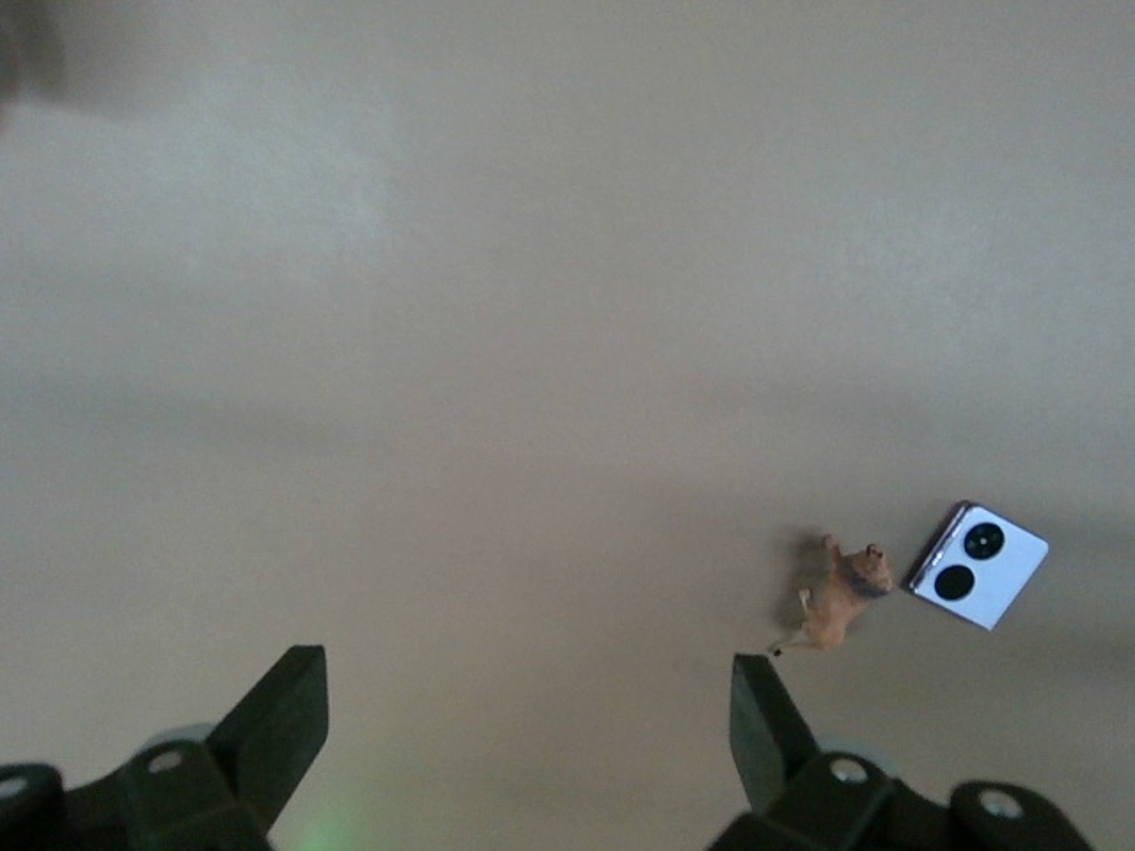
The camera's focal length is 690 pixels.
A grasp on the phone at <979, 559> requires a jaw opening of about 8.4 centimeters.
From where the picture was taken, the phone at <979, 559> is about 53.8 centimeters away.
